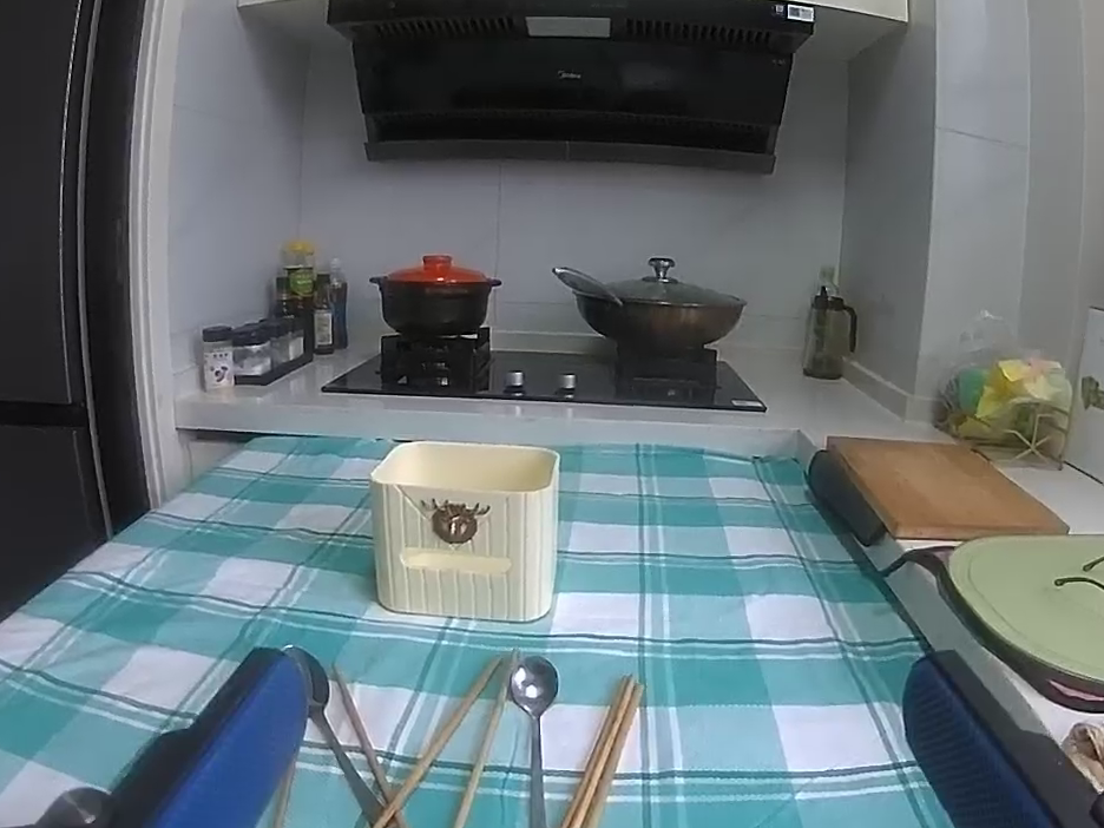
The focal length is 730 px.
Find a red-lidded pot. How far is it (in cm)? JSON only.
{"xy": [434, 300], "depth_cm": 126.8}
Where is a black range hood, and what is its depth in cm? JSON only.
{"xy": [467, 71], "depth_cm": 129.6}
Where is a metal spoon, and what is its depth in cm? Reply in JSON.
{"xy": [532, 683], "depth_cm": 51.1}
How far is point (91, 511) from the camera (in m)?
1.059
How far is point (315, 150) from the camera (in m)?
1.504
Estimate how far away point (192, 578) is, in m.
0.635
